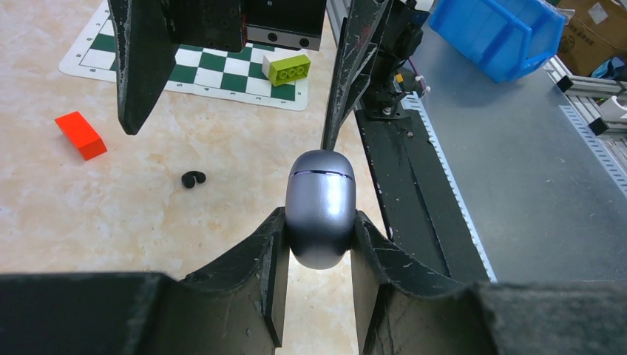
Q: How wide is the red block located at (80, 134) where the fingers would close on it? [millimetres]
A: 27
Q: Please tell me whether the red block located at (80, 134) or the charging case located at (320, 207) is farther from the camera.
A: red block
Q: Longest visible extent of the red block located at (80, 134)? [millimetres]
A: 57
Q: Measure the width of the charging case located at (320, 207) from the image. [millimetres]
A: 26
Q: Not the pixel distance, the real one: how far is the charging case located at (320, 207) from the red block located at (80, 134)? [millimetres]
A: 357
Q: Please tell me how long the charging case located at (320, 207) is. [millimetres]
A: 45
